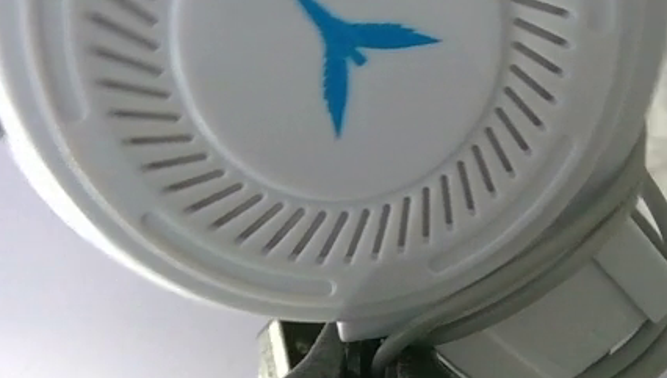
From the camera, how far is the ear cup at (337,57)? No need to be exact.
10 centimetres
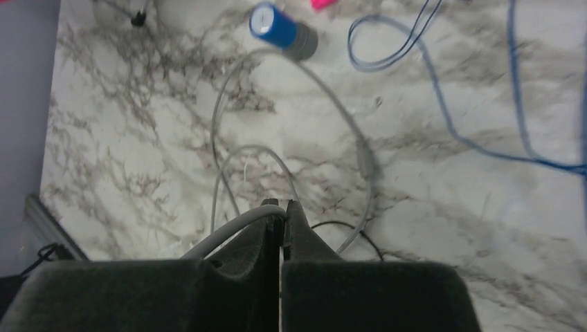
From the camera, how far is the blue-capped cylinder at (277,28)? No need to be exact.
23 centimetres
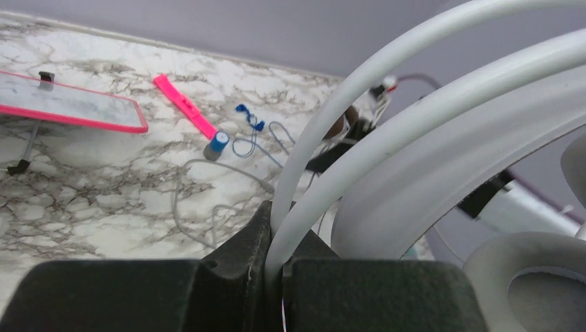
From the camera, how far is the pink marker at (185,107)? No need to be exact.
59 centimetres
